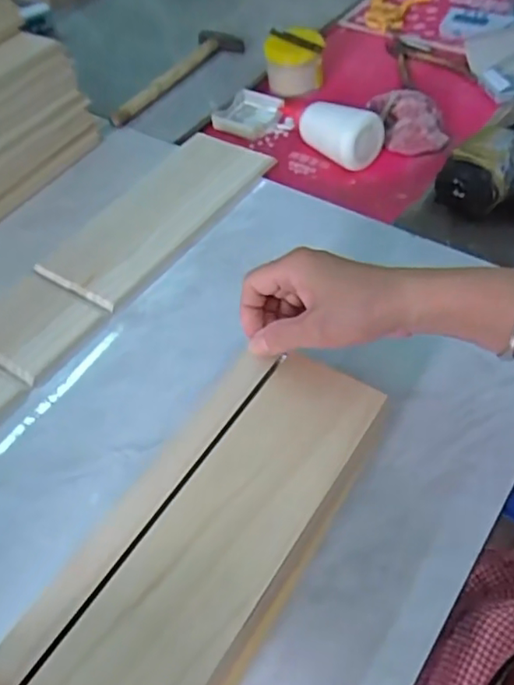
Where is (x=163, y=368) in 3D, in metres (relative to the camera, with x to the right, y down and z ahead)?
(-0.081, 0.022, 0.512)

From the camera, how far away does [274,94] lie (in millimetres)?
800

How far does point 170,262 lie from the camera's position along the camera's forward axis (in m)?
0.611

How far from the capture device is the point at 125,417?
0.485 metres

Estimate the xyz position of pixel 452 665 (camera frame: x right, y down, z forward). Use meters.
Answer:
(0.128, 0.211, 0.392)

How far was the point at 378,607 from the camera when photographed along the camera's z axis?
1.263 feet

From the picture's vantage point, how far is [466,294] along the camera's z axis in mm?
372

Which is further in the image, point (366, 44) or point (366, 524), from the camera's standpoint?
point (366, 44)

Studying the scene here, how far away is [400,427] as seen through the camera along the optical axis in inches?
18.30

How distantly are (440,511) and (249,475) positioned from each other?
14.2 centimetres

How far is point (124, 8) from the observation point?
110.4 centimetres

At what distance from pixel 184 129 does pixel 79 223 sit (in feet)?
0.715

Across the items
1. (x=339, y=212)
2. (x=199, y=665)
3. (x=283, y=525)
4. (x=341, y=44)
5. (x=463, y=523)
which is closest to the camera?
(x=199, y=665)

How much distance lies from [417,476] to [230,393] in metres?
0.150

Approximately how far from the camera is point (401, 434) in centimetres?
46.0

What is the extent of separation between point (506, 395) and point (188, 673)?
0.313 metres

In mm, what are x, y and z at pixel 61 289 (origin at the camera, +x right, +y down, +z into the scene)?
(-194, -53, 583)

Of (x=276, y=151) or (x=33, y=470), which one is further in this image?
(x=276, y=151)

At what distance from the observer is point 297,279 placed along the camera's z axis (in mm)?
403

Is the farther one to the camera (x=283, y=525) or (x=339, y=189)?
(x=339, y=189)

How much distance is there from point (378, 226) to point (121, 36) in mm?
794

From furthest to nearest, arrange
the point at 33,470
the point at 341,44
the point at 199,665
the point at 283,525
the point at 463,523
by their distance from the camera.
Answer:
the point at 341,44
the point at 33,470
the point at 463,523
the point at 283,525
the point at 199,665

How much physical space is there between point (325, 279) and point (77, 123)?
49.1cm
